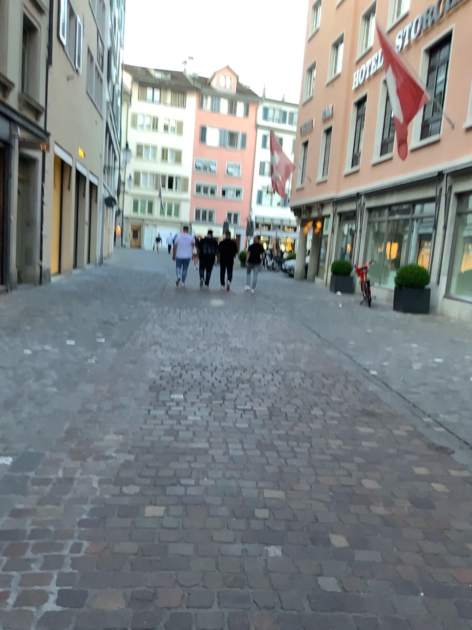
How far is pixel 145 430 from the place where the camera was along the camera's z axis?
3.45 metres

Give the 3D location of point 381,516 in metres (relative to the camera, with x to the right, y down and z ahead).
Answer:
(0.69, 0.99, 2.47)

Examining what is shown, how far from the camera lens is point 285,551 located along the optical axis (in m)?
2.14

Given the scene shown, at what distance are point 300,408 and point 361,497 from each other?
150 centimetres

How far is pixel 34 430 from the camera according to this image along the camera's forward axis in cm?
337

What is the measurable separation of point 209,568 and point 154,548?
0.82 ft

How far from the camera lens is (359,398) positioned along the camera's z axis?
4.61m

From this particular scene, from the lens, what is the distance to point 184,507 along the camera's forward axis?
2.45 meters

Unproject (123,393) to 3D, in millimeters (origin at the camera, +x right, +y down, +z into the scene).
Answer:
(-909, 694, 4238)

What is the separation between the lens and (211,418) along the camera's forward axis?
3.76 metres

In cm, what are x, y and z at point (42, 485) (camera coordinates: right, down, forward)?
(-97, 88, 262)

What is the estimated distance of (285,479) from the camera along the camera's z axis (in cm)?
282

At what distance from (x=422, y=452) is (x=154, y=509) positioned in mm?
1862

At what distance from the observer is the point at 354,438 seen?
358cm

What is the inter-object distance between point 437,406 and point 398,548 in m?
2.52

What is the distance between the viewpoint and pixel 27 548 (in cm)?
206
